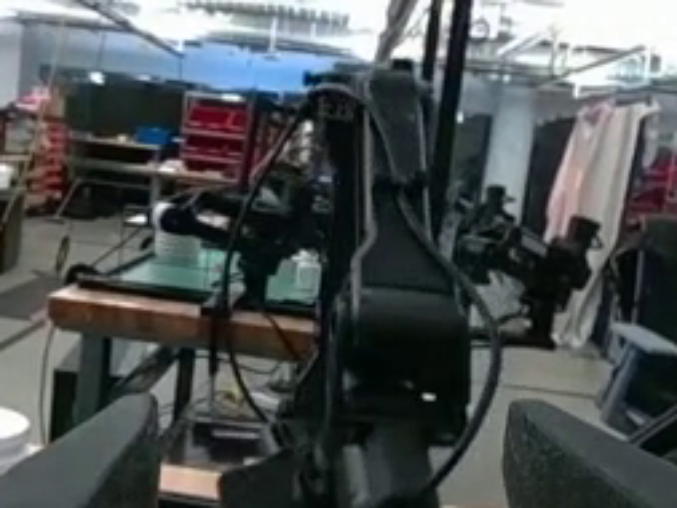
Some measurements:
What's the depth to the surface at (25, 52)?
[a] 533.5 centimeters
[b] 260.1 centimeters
a
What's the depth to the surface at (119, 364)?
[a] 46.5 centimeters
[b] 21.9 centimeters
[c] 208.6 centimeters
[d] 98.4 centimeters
c
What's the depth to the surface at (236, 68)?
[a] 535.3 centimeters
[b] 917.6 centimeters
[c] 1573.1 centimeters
a
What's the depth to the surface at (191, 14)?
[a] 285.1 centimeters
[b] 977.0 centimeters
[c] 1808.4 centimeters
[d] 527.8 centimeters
d
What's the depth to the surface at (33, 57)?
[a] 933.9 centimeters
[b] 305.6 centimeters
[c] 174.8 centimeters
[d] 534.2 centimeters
d
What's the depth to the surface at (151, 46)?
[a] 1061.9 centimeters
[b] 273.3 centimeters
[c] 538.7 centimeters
c
